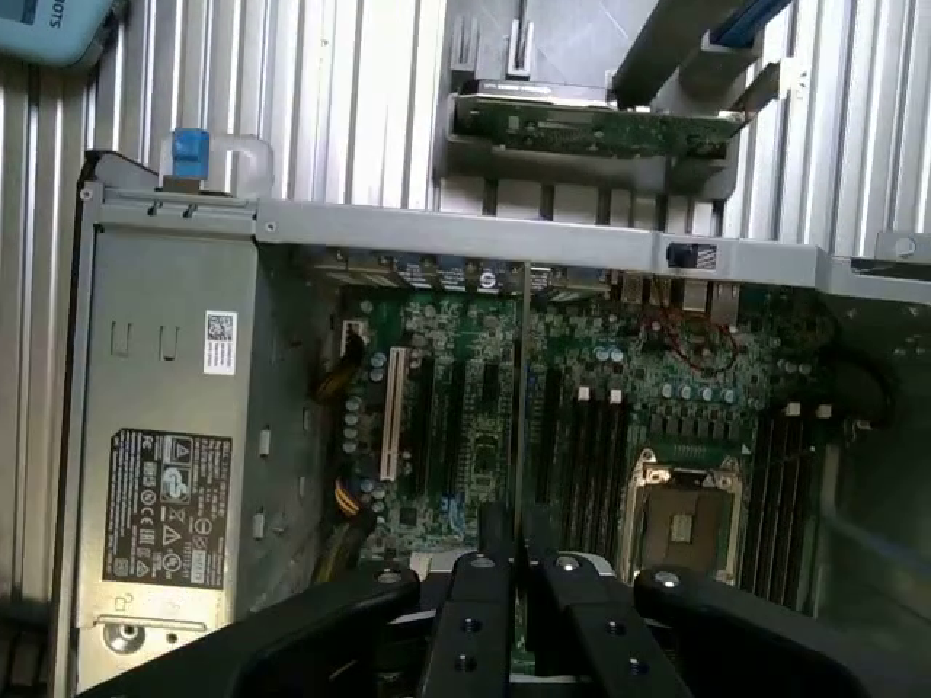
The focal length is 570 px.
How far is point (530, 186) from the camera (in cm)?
39.3
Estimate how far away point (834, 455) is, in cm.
37.6
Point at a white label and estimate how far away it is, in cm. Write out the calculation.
Location: (221, 323)
Edges: (219, 374), (221, 312)
Span in the image = √((221 - 219)² + (374 - 312)²) = 62 px
True span ≈ 2.5 cm
Distance from the camera = focal length × true span / span in the image = 570 × 2.5 / 62 = 23.0 cm
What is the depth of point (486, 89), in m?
0.32
